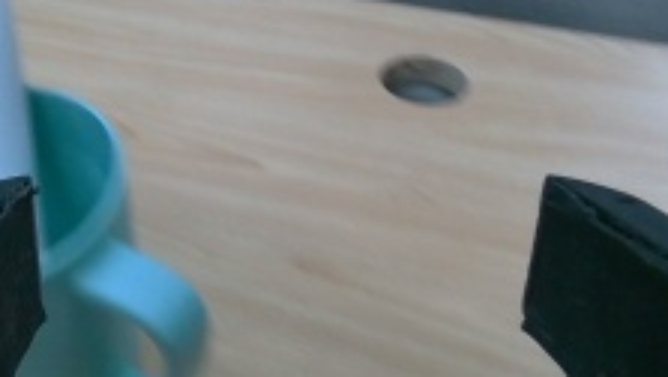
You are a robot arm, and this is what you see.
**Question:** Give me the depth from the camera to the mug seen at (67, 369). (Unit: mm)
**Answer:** 179

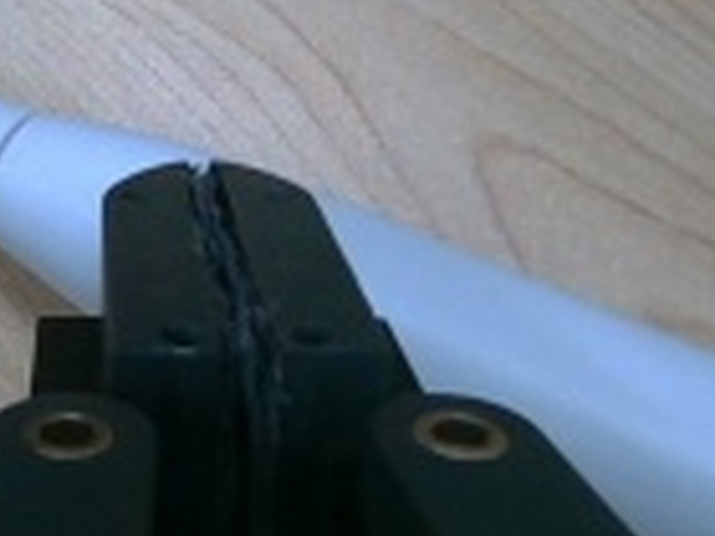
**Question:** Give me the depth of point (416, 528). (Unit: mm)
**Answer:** 66

